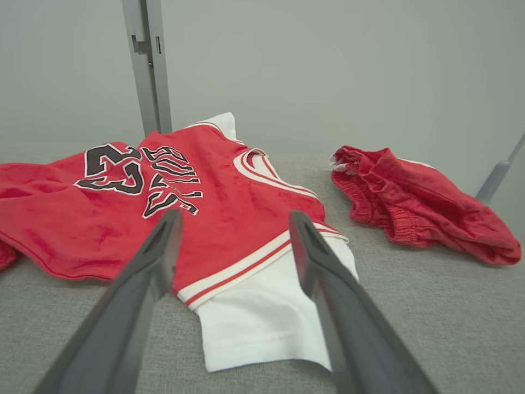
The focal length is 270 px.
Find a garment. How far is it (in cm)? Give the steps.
Pixel: (409, 201)
Edge pixels: (409, 245), (440, 172)
Span in the image = √((440 − 409)² + (245 − 172)²) = 79 px
Real span ≈ 7.2 cm
Depth = focal length × real span / span in the image = 270 × 7.2 / 79 = 24.6 cm
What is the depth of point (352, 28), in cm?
57.3
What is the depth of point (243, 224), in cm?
26.0
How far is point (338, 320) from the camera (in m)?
0.065
